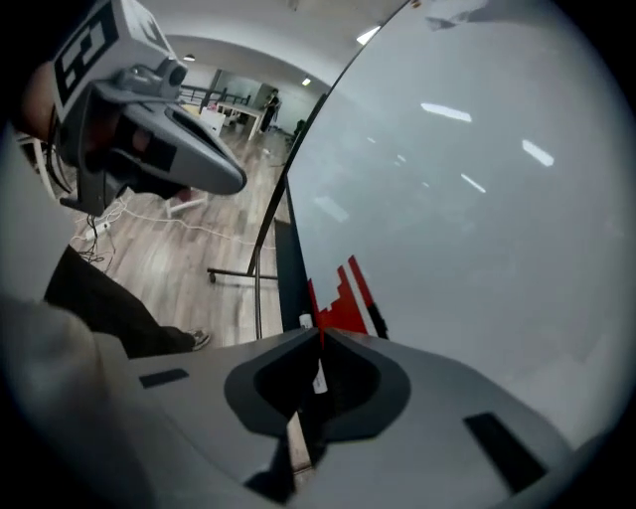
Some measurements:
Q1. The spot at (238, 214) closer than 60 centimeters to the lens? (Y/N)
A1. N

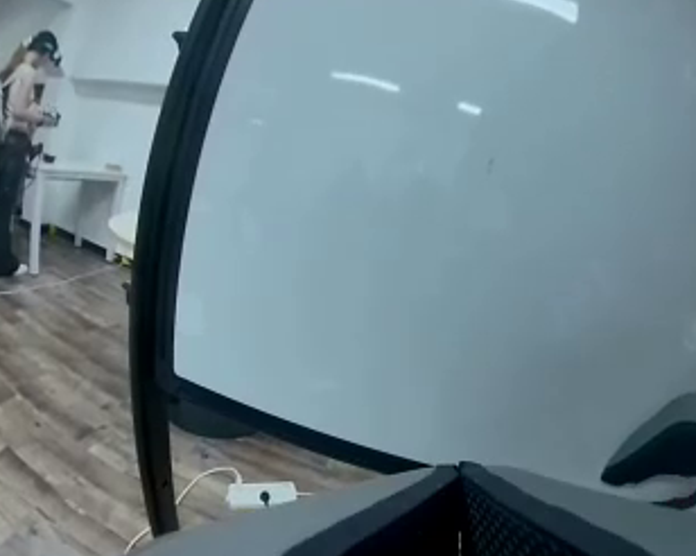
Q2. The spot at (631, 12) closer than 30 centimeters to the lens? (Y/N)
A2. Y

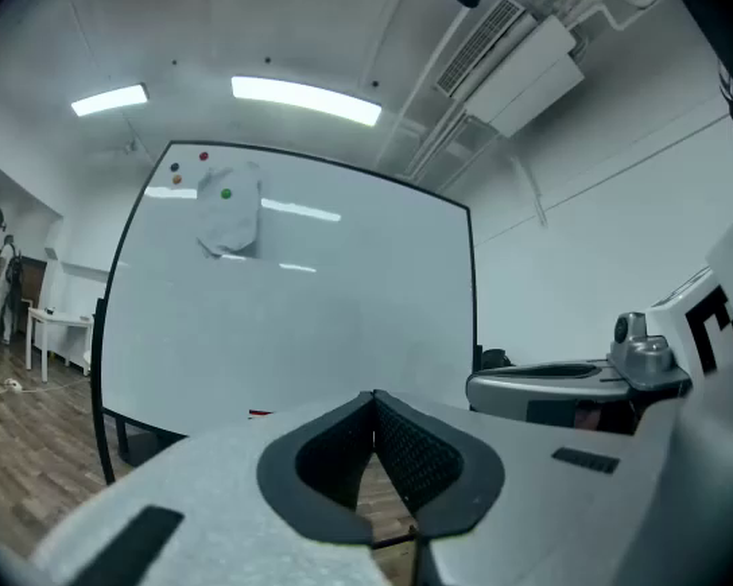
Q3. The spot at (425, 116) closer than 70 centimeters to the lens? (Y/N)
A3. N

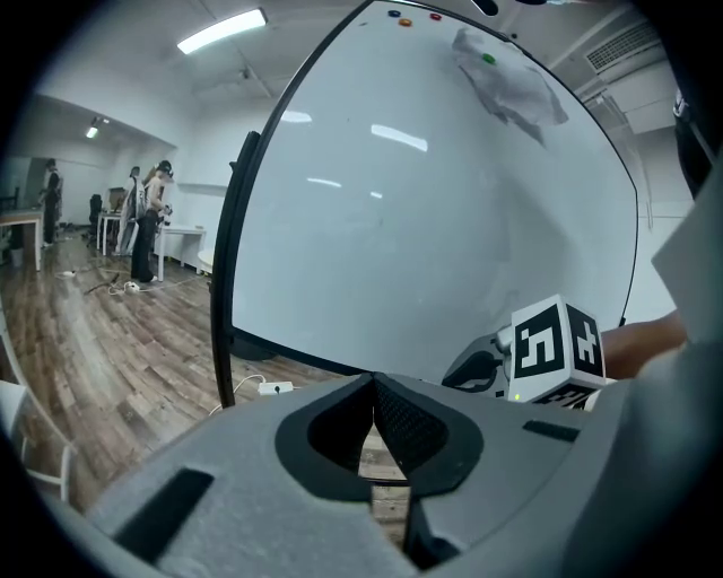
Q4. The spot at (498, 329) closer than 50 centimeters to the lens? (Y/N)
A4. Y

